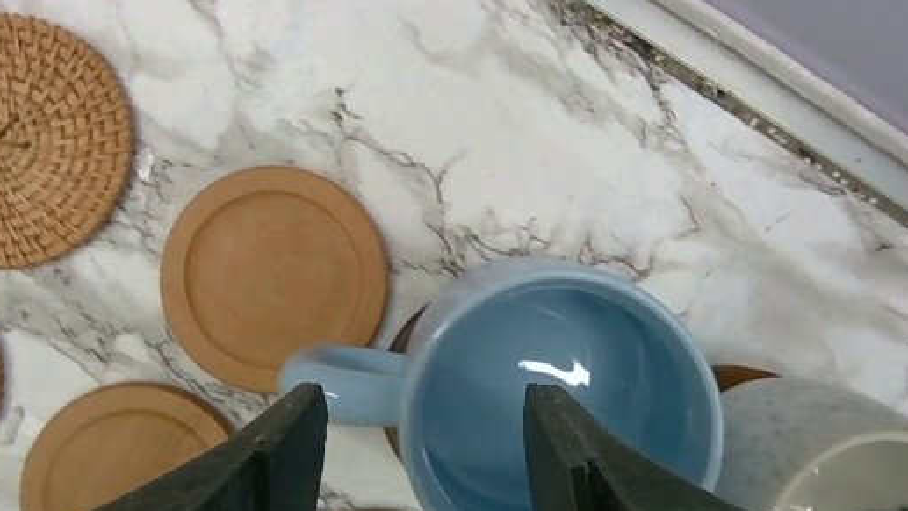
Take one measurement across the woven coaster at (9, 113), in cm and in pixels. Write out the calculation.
True size ≈ 9.9 cm
Edge pixels: (12, 14), (12, 267)
Apparent size = 267 − 14 = 253 px
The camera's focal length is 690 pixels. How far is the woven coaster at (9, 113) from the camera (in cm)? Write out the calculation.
Distance = focal length × true size ÷ apparent size = 690 × 9.9 ÷ 253 = 27.0 cm
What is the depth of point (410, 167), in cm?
28.2
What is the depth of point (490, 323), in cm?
26.9
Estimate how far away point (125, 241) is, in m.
0.275
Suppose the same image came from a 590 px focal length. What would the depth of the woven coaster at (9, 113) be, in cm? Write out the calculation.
Distance = focal length × true size ÷ apparent size = 590 × 9.9 ÷ 253 = 23.1 cm
